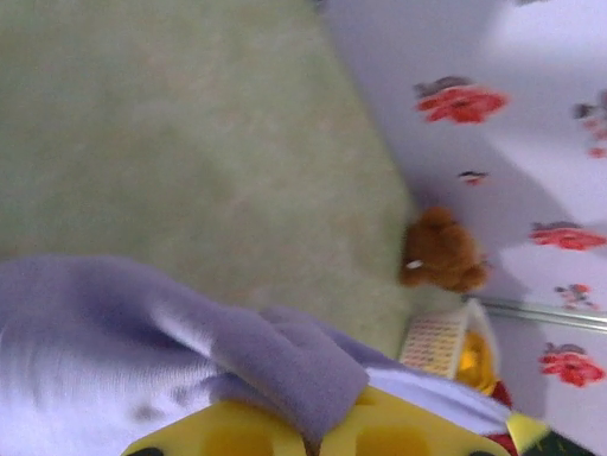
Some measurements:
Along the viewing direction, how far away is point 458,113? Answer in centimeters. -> 63.6 centimeters
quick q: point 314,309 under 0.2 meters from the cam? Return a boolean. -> False
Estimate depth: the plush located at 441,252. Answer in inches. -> 28.0 inches
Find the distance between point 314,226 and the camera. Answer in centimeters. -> 55.9 centimeters
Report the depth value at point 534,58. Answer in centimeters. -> 52.6 centimeters
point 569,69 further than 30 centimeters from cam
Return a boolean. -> True
